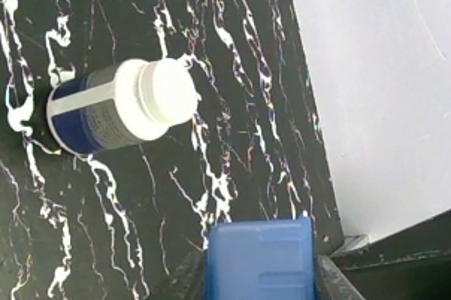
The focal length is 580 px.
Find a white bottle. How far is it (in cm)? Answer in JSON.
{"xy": [124, 105], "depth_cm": 33.7}
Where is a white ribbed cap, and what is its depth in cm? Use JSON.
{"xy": [165, 82], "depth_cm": 34.0}
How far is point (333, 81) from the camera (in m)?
0.77
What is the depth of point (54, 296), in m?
0.36
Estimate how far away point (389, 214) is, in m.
0.79
